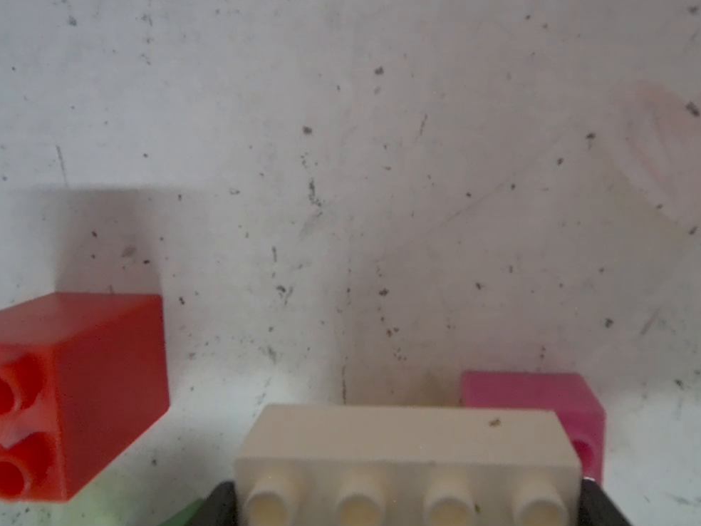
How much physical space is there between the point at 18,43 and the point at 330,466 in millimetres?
130

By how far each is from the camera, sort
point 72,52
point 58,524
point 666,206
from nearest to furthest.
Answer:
1. point 666,206
2. point 72,52
3. point 58,524

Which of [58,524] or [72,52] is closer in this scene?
[72,52]

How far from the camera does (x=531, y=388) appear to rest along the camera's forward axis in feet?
0.38

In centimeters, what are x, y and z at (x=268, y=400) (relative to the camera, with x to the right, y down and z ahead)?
(-2.2, 3.5, 14.0)

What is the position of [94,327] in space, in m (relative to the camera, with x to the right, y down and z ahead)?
(-0.057, 0.013, 0.119)

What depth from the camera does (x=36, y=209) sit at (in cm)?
14.3

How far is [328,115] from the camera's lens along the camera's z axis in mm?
122

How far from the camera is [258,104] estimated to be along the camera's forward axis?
0.12 meters

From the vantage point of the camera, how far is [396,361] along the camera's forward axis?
0.428 ft

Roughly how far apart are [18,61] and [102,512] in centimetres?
12.2

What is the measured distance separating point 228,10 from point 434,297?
86 millimetres

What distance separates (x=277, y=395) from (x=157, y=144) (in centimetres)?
7.1

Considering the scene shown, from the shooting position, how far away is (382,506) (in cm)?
8.3

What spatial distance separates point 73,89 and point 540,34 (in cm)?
12.1

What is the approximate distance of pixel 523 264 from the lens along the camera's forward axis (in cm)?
11.9

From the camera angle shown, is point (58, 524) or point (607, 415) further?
point (58, 524)

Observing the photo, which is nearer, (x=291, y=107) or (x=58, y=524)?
(x=291, y=107)

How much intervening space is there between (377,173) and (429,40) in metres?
0.03

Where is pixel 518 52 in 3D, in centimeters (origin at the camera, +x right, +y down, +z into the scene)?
(4.1, -4.8, 10.9)

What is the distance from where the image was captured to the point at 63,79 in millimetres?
134

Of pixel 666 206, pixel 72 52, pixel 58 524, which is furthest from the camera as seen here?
pixel 58 524

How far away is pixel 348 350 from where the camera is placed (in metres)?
0.13
